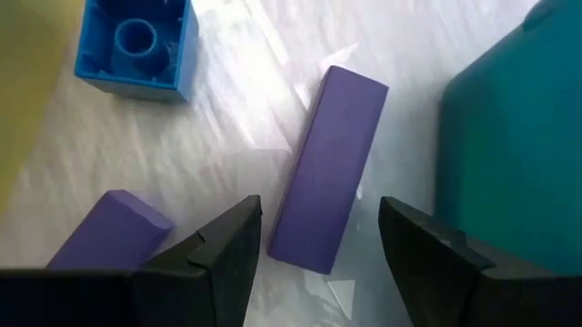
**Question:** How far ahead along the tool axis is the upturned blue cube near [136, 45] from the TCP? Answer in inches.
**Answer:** 0.6in

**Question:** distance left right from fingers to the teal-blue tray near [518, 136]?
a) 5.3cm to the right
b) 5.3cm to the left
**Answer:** a) 5.3cm to the right

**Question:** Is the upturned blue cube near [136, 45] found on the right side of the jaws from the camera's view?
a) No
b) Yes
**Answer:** a) No

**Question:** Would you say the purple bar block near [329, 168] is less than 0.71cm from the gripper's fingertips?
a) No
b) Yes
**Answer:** a) No

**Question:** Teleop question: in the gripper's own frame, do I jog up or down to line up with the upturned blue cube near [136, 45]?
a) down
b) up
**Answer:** b) up

